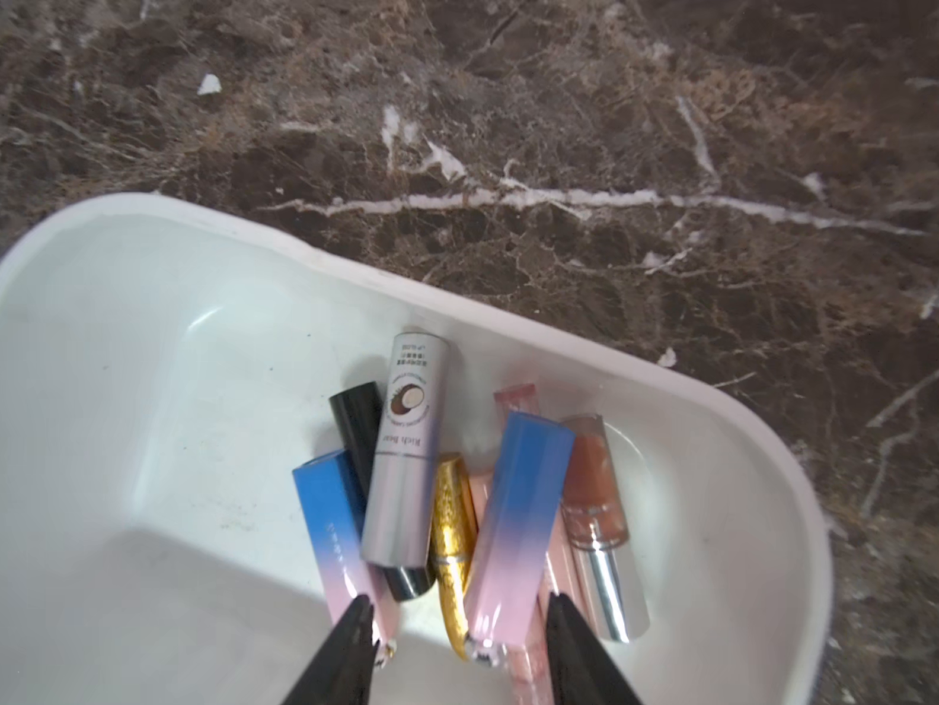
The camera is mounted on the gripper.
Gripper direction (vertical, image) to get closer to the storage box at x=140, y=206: up.
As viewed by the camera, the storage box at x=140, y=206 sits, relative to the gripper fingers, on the left.
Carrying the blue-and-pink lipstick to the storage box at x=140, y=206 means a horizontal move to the left in the frame.
